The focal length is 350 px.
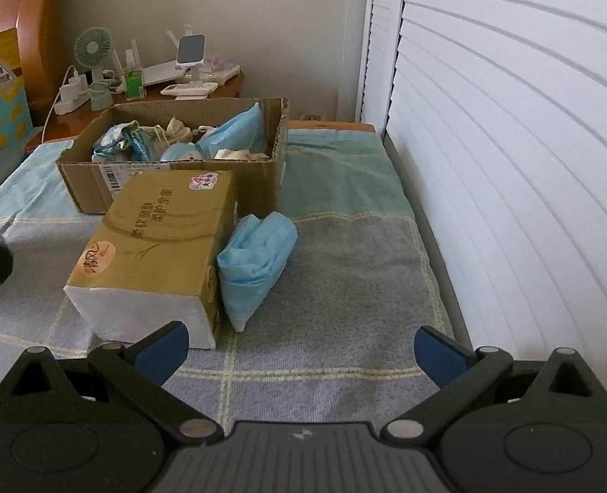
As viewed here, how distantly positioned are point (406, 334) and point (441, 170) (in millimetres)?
162

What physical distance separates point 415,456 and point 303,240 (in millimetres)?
250

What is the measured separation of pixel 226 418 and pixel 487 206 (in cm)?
22.2

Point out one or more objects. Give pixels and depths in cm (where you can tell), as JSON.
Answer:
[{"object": "gold tissue pack", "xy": [159, 252], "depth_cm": 20.4}, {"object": "small green fan", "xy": [92, 47], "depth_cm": 62.7}, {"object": "checked blanket", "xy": [338, 346], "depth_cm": 22.4}, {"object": "open cardboard box", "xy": [173, 157]}]

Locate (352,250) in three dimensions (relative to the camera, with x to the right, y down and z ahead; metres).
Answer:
(0.040, 0.003, 0.285)

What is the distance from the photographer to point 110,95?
0.72 m

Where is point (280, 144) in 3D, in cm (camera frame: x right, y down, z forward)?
(-2.1, -9.2, 30.9)

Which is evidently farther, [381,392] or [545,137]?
[381,392]

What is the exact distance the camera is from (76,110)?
2.395 feet

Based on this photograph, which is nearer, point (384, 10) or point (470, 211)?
point (470, 211)

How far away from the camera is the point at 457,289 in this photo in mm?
269

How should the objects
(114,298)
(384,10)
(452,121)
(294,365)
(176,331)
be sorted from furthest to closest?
1. (384,10)
2. (452,121)
3. (294,365)
4. (114,298)
5. (176,331)

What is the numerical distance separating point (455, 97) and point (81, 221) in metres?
0.39

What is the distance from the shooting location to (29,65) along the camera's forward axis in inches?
24.42

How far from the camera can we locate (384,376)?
20.9 cm

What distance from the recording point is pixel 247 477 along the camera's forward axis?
0.04 m

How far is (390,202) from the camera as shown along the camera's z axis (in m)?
0.34

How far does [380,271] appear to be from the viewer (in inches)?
10.55
